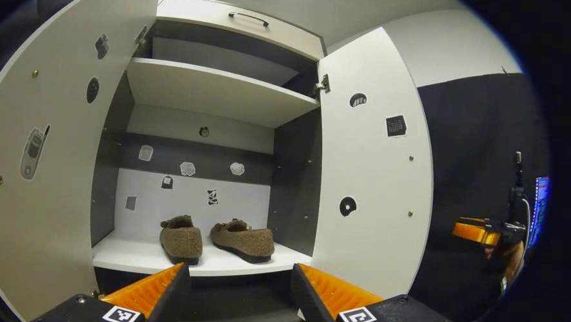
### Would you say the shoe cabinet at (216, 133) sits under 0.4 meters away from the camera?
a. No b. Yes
a

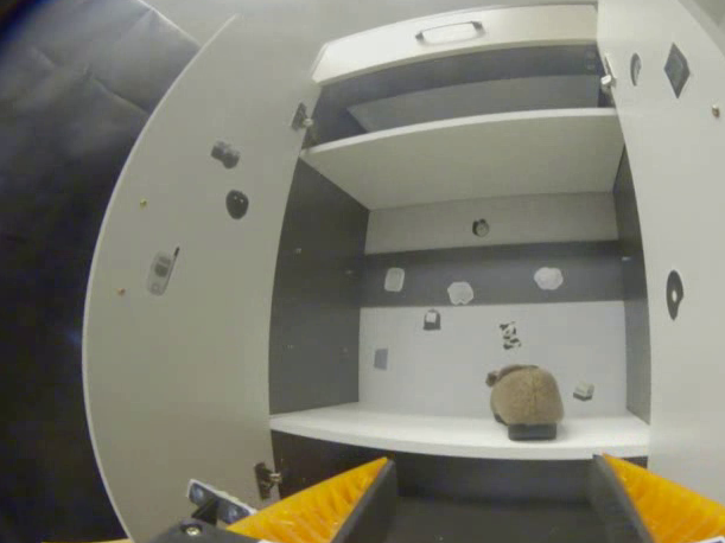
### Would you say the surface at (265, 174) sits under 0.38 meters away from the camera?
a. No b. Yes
a

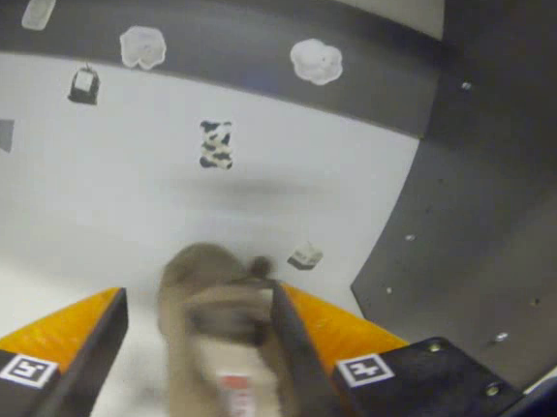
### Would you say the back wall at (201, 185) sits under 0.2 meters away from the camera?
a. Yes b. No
b

